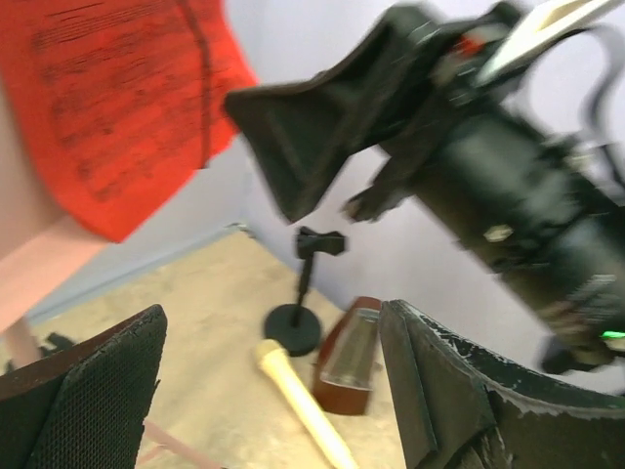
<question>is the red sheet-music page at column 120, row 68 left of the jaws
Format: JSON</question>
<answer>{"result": true}</answer>
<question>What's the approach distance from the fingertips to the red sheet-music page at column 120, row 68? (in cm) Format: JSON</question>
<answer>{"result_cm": 17.0}</answer>
